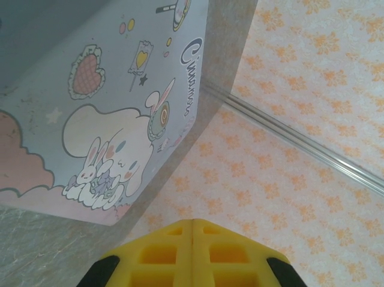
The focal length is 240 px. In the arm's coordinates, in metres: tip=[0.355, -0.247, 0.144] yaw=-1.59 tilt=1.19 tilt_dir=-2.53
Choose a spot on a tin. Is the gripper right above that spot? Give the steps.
Tin: at (108, 108)
Spot straight below the gripper: (83, 155)
Error right in the image ≈ 0.022 m
Error up in the image ≈ 0.008 m
Image right, in the arm's axes = (cos(yaw), sin(yaw)) = (cos(-1.59), sin(-1.59)) = (-0.019, -1.000)
Image up, in the arm's axes = (-sin(yaw), cos(yaw)) = (1.000, -0.019)
Move = error right × image right + error up × image up = 0.022 × (-0.019, -1.000) + 0.008 × (1.000, -0.019) = (0.008, -0.022) m
Target = tip + move = (0.355, -0.247) + (0.008, -0.022) = (0.363, -0.269) m
Length of the move = √(0.008² + (-0.022)²) = 0.023 m
Lined up (within 0.02 m)? 0.023 ≥ 0.02, so no
